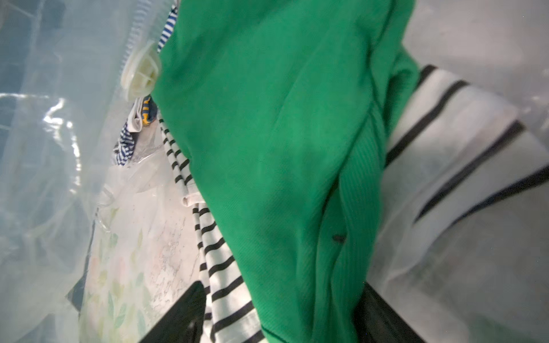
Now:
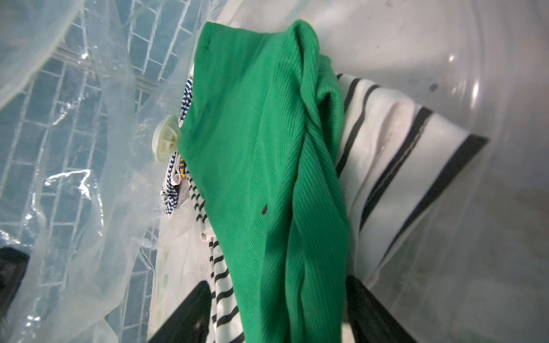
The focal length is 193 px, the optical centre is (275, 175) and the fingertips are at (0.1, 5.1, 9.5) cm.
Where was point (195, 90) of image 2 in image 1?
[181, 15]
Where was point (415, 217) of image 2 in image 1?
[460, 219]
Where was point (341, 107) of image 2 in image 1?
[410, 91]
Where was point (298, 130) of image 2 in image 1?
[364, 108]
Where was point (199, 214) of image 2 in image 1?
[180, 175]
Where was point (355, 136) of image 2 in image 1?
[422, 129]
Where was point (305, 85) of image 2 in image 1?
[381, 54]
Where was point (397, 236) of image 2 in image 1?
[442, 233]
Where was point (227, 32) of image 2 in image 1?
out of view
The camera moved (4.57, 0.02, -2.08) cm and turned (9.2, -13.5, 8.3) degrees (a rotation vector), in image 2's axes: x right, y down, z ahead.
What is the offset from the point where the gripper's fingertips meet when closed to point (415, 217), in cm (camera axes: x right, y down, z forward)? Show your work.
Same point in image 1: (460, 219)
Lens distortion: small
Corrected for the turn = (460, 219) rotated by (-9.2, 13.5, -8.3) degrees = (600, 232)
Parallax in x = 600 - 415 = 185 px
Pixels from centre = 600 - 275 = 325 px
Depth = (focal length * move right - pixels from centre * move ahead) / parallax = (193 * 4.57 - 325 * (-2.08)) / 185 = (882.01 - (-676)) / 185 = 1558.01 / 185 = 8.4 cm
Right of the camera = (x - centre x) * depth / focal length = (415 - 275) * 8.4 / 193 = 6.1 cm
Down from the camera = (y - centre y) * depth / focal length = (217 - 175) * 8.4 / 193 = 1.8 cm
Offset = (right, down, depth) - fingertips = (6.1, 1.8, 8.4) - (0.1, 5.1, 9.5) = (6.0, -3.3, -1.1) cm
Would closing now pinch that exact spot? no
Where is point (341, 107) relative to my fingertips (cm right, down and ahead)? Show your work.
Same point in image 1: (410, 91)
Lens distortion: small
Corrected for the turn = (410, 91) rotated by (-9.2, 13.5, -8.3) degrees = (464, 88)
Parallax in x = 464 - 341 = 123 px
Pixels from centre = 464 - 275 = 189 px
Depth = (focal length * move right - pixels from centre * move ahead) / parallax = (193 * 4.57 - 189 * (-2.08)) / 123 = (882.01 - (-393.12)) / 123 = 1275.13 / 123 = 10.4 cm
Right of the camera: about 3.6 cm
Down from the camera: about -3.5 cm
Offset = (right, down, depth) - fingertips = (3.6, -3.5, 10.4) - (0.1, 5.1, 9.5) = (3.5, -8.6, 0.9) cm
Would closing now pinch that exact spot? no
